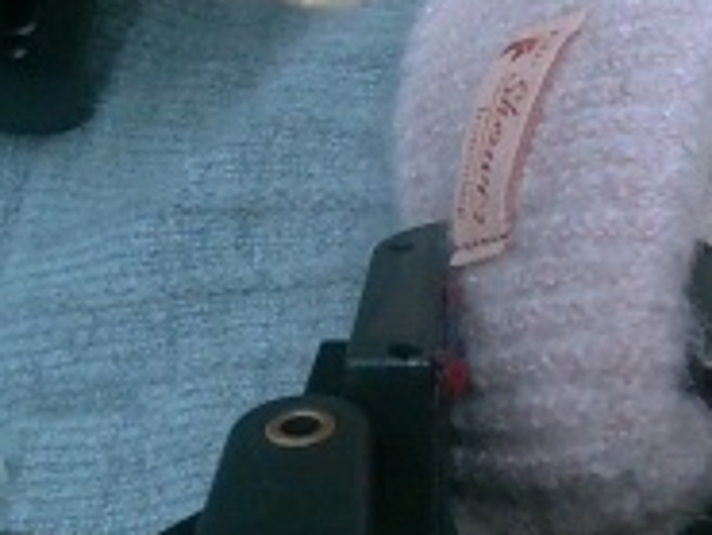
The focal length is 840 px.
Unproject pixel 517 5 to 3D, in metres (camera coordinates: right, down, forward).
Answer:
(0.023, -0.038, 0.118)

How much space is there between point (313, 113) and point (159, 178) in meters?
0.029

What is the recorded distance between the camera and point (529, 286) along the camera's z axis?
9.2cm

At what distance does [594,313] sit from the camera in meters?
0.086

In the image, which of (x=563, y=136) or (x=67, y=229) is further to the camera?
(x=67, y=229)

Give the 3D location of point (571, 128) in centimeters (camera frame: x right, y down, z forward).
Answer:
(2.5, -1.6, 9.5)

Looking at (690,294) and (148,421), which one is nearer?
(690,294)

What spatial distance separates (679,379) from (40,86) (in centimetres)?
11.6

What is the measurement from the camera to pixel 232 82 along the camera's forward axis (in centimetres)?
15.8

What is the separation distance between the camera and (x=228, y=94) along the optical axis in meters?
0.157

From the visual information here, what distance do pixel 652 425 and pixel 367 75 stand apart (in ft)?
0.275

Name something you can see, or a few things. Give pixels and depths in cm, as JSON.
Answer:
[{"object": "knitted glove", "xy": [167, 252], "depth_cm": 13.9}]

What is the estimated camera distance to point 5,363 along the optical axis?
141 millimetres

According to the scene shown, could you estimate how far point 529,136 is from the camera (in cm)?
9.8

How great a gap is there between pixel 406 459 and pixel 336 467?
12 millimetres

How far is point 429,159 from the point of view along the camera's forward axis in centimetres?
11.9

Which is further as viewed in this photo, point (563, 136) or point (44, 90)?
point (44, 90)

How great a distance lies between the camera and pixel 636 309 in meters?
0.084
